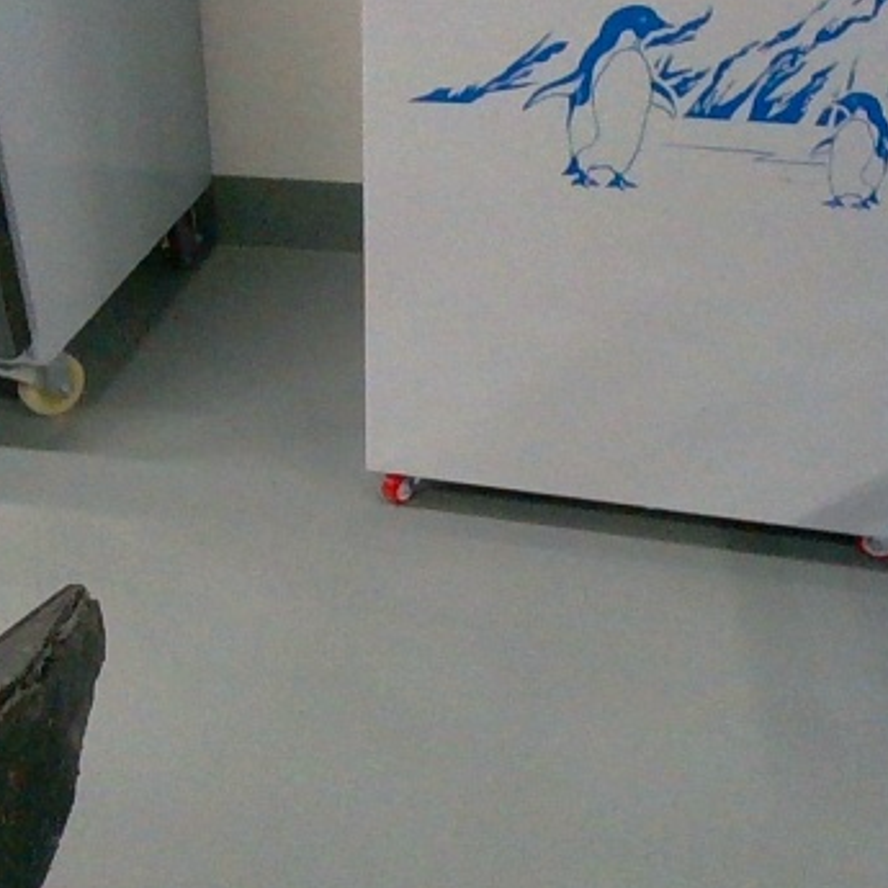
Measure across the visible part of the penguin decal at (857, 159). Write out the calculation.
Physical size: about 6.4 cm
Opposite edges: (825, 114), (879, 189)
Size in pixels = sqrt((879 - 825)^2 + (189 - 114)^2) = 92 px
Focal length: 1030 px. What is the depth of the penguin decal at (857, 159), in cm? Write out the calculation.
Distance = focal length * physical size / size in pixels = 1030 * 6.4 / 92 = 71.7 cm
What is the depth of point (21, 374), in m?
1.008
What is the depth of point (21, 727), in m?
0.082
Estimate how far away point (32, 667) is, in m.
0.084
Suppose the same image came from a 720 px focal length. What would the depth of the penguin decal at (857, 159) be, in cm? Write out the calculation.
Distance = focal length * physical size / size in pixels = 720 * 6.4 / 92 = 50.1 cm
